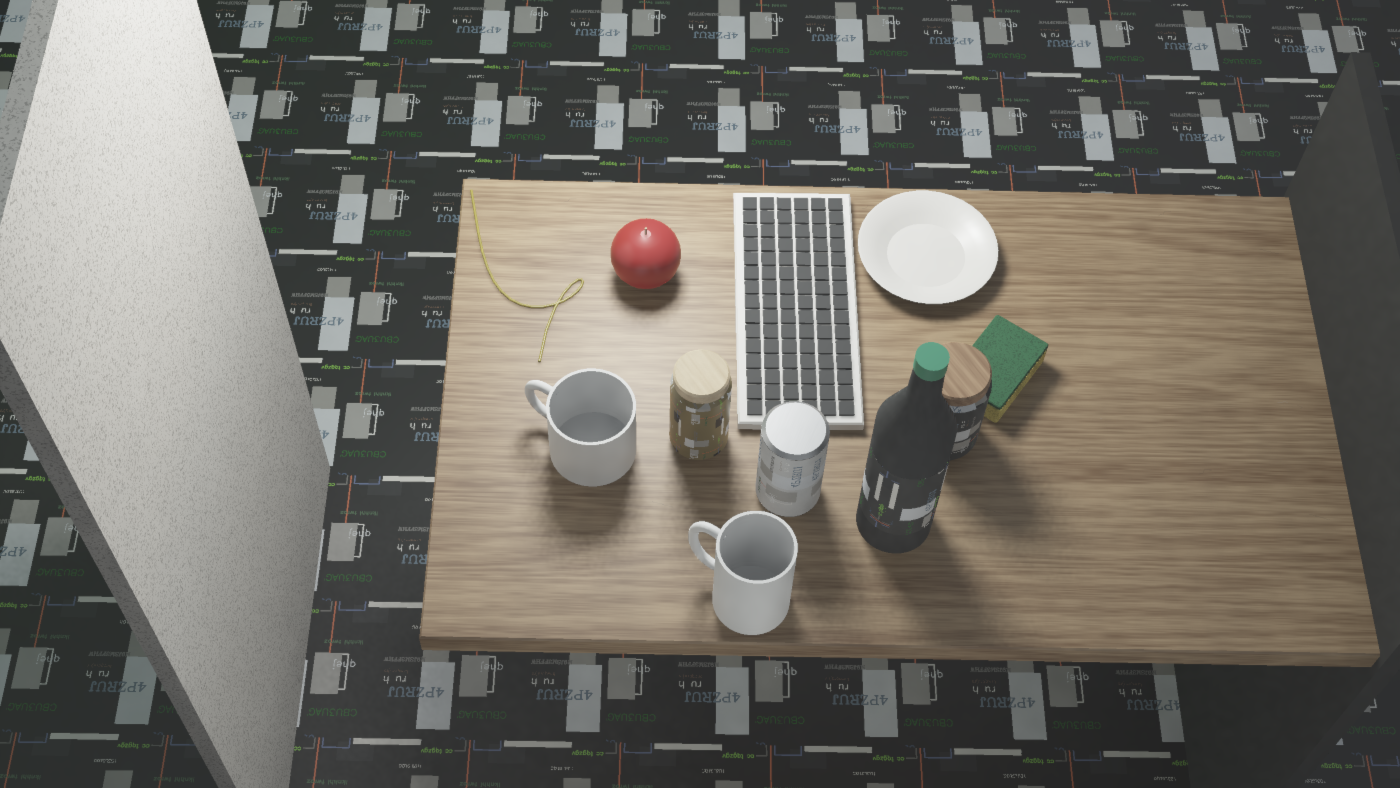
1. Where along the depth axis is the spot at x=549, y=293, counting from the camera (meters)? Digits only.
2.02
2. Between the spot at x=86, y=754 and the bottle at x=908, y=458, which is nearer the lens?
bottle at x=908, y=458
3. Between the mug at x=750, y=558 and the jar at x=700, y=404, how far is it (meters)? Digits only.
0.16
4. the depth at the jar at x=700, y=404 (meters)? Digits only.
1.82
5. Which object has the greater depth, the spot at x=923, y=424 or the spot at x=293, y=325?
spot at x=293, y=325
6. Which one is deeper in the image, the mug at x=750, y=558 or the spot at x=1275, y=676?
spot at x=1275, y=676
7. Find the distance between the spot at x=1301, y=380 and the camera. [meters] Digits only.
1.99
